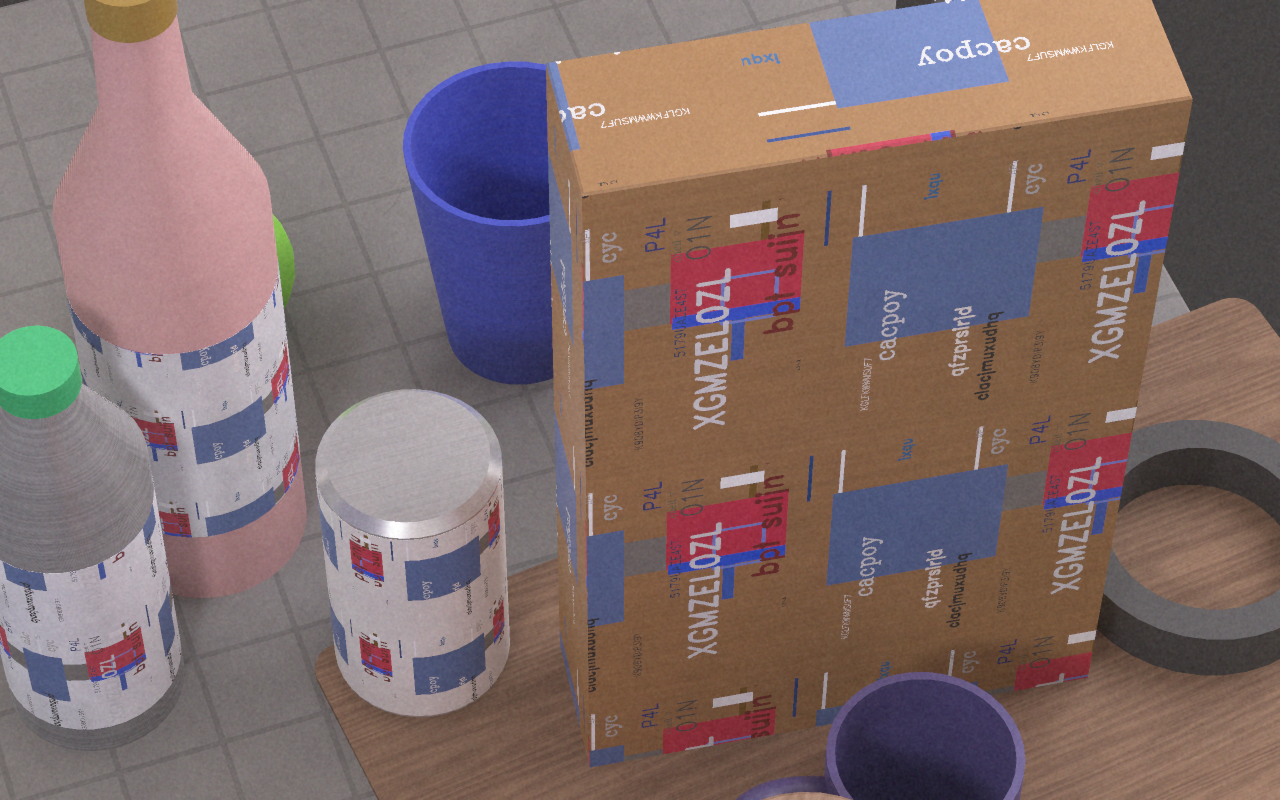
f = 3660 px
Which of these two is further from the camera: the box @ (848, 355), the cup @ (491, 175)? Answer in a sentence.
Comparing how far the box @ (848, 355) and the cup @ (491, 175) are from the camera, the farther is the cup.
